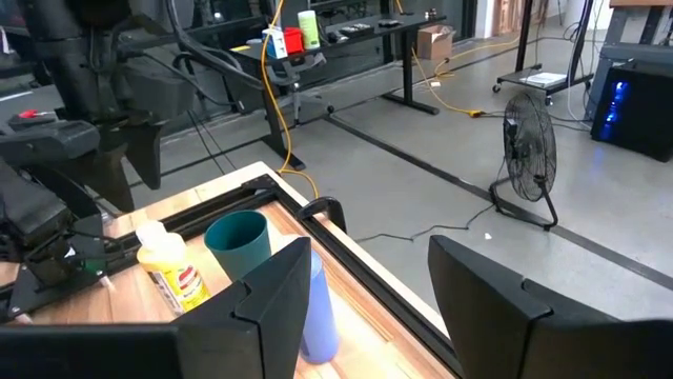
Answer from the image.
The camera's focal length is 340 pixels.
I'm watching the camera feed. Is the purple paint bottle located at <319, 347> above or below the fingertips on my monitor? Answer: below
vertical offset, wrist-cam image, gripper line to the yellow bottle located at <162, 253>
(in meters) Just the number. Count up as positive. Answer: -0.141
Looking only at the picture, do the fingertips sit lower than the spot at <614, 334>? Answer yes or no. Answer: no
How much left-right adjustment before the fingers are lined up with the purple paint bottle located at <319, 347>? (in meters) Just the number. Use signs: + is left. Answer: 0.037
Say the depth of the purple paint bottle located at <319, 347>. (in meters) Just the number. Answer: 0.371
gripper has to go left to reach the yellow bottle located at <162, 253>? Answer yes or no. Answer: yes
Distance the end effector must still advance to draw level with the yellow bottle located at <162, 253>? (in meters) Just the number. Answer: 0.227
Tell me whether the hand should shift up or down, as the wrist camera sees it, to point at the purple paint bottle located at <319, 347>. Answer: down
